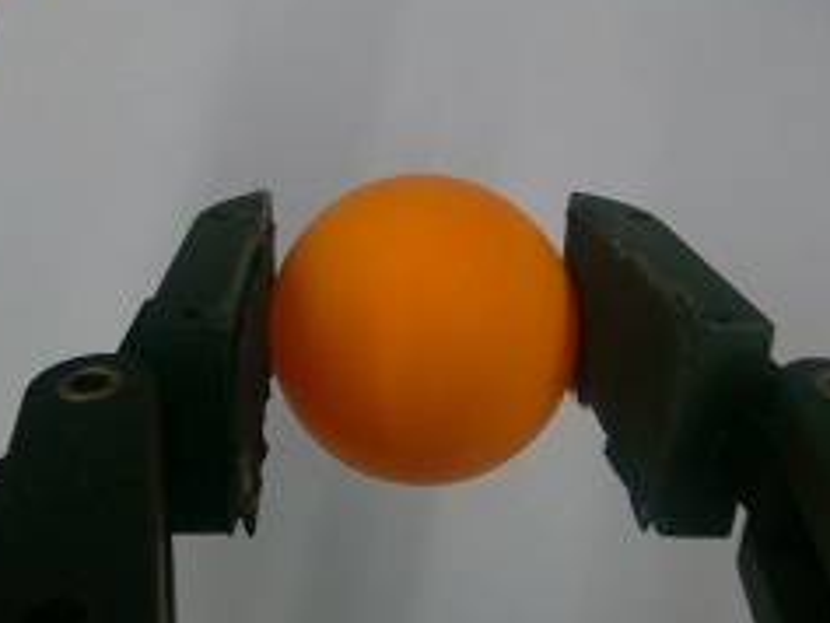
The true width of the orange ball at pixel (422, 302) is 0.035m.
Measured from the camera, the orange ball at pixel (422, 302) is 0.079m away.
